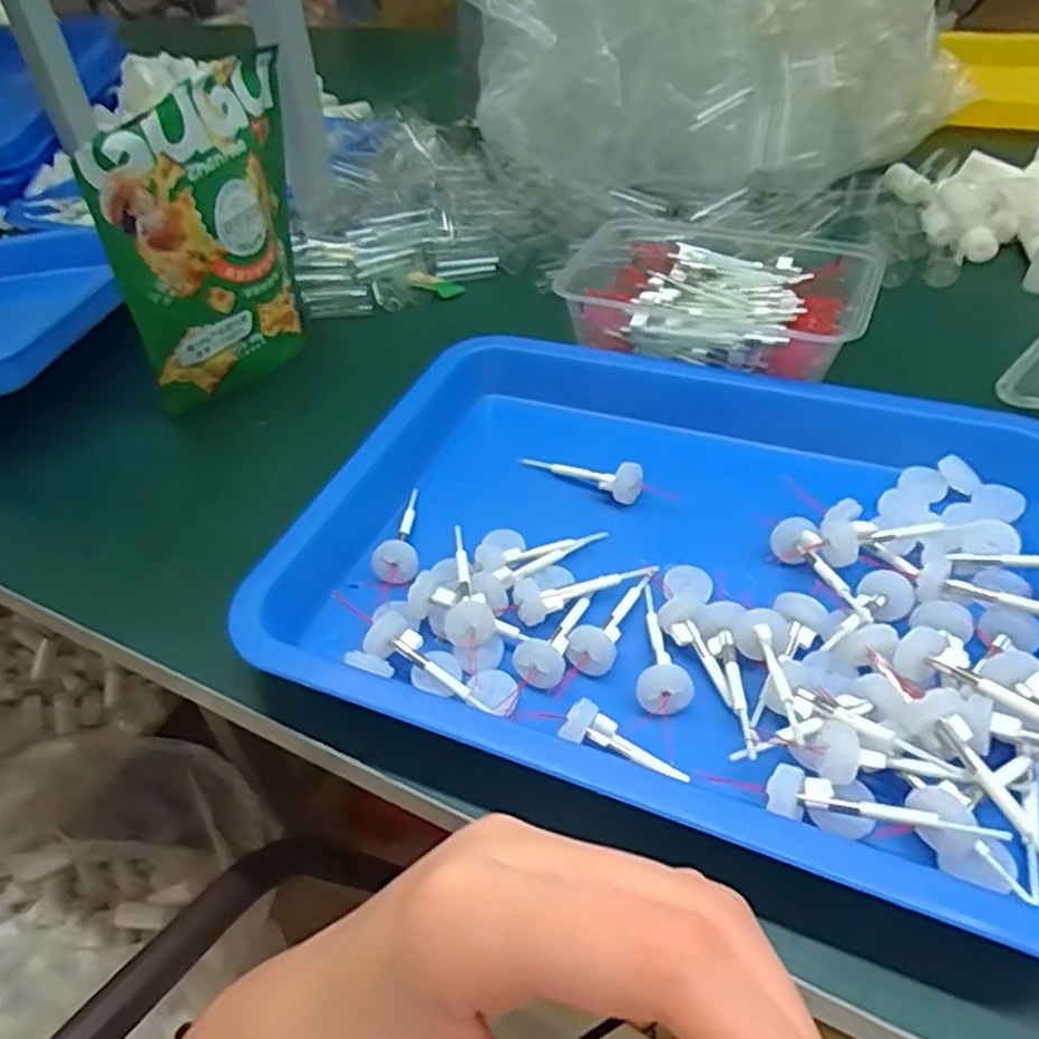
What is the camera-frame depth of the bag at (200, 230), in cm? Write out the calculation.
Opposite edges: (171, 88), (280, 367)
True size across the line of sight ≈ 18.7 cm
Size in pixels = √((280 − 171)² + (367 − 88)²) = 300 px
Focal length ≈ 750 px
Depth = focal length × true size ÷ size in pixels = 750 × 18.7 ÷ 300 = 46.8 cm
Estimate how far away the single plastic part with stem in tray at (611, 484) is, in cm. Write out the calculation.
Opposite edges: (522, 464), (642, 468)
True size across the line of sight ≈ 6.3 cm
Size in pixels = √((642 − 522)² + (468 − 464)²) = 120 px
Depth = focal length × true size ÷ size in pixels = 750 × 6.3 ÷ 120 = 39.4 cm
